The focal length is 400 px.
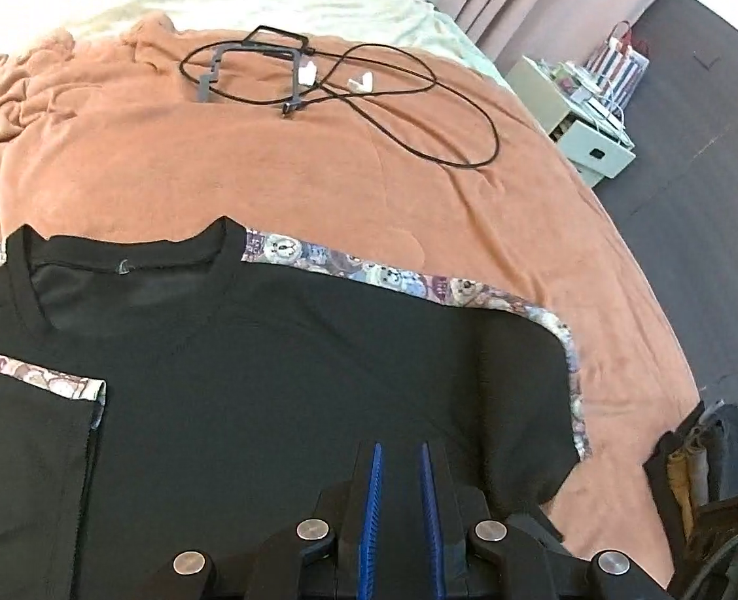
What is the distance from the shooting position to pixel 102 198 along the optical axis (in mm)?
274

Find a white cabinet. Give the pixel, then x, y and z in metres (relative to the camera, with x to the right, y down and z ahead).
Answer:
(585, 136), at (0.696, -0.563, 1.118)

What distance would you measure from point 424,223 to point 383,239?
0.057m

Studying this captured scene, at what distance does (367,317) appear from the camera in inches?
12.44

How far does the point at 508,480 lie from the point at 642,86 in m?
1.612

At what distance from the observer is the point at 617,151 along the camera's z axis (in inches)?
46.63

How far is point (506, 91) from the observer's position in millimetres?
713

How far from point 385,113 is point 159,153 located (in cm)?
26.3

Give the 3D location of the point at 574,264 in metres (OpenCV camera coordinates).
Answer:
(0.259, -0.051, 0.467)

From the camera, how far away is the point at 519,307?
1.118 feet

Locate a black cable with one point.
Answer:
(428, 110)

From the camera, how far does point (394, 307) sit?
0.331 m

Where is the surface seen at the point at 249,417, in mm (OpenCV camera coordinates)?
(-77, 72, 240)

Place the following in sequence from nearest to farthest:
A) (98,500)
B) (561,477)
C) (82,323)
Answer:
(98,500), (82,323), (561,477)

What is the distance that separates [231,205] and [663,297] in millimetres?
1478

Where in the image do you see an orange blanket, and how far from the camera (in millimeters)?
(330, 175), 374 millimeters

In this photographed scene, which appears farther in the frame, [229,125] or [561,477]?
[229,125]

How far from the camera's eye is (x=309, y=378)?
0.884ft

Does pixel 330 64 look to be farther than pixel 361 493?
Yes

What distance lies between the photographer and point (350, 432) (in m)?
0.256
